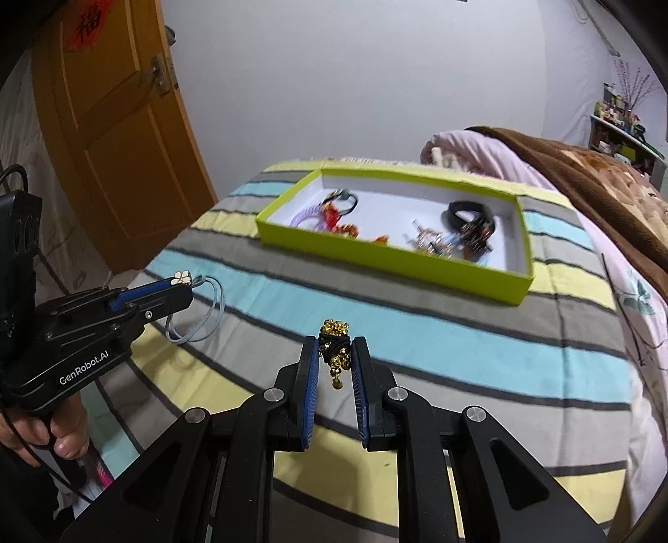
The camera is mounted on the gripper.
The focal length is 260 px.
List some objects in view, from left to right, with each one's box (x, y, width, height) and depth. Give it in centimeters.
- green white box: [256, 161, 278, 144], 32.8 cm
- purple coiled hair tie: [289, 205, 37, 26], 31.2 cm
- black hair tie: [321, 189, 37, 27], 33.1 cm
- black hair tie: [445, 201, 51, 59], 21.0 cm

